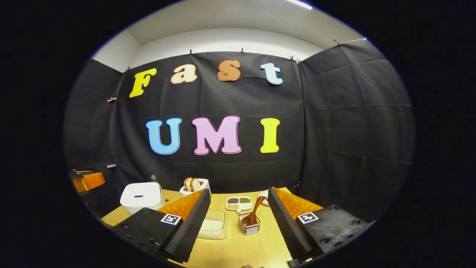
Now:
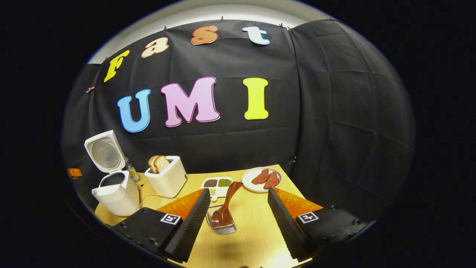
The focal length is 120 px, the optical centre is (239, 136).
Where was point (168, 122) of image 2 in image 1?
[197, 150]
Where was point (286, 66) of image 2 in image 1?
[295, 105]
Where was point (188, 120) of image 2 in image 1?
[215, 150]
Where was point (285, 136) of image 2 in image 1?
[291, 164]
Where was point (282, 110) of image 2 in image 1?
[290, 145]
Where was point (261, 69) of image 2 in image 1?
[275, 109]
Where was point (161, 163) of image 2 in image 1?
[195, 184]
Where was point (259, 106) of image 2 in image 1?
[272, 142]
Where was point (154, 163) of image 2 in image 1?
[191, 183]
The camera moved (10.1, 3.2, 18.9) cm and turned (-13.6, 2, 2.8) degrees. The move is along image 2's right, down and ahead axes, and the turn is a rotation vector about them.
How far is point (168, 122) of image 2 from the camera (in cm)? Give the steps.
Same point in image 1: (197, 150)
Lens distortion: too large to triangulate
Depth by eye ≈ 64.5 cm
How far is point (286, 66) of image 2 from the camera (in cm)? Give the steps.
Same point in image 1: (295, 105)
Lens distortion: too large to triangulate
Depth by eye ≈ 69.5 cm
